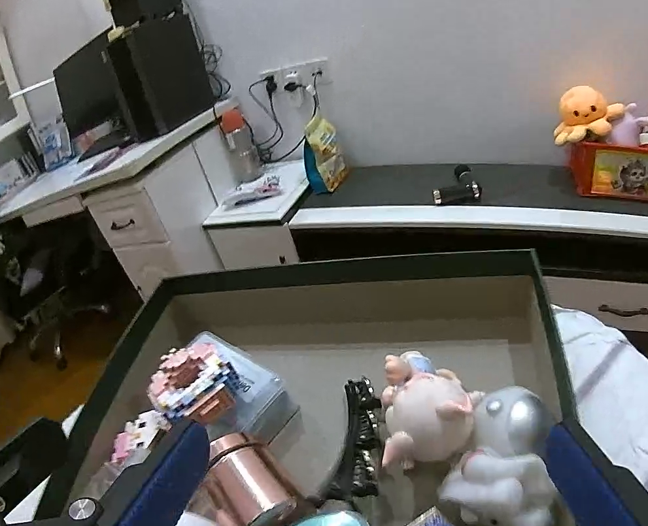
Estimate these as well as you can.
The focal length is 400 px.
What's the spatial distance between pixel <181, 462> and pixel <265, 142>? (Unit: meters) Roughly is fine. 1.41
how far is pixel <153, 370> from pixel <150, 359> in real life
(Unit: meters) Roughly is fine. 0.01
How far is pixel <620, 65> from me, looking through this camera? (Unit: meters) Roughly is fine. 0.81
how far pixel <291, 502> from pixel <620, 65>
(Unit: meters) Roughly is fine. 1.27
Next: pixel <181, 462> or pixel <150, 359>, which is closer to the camera? pixel <181, 462>
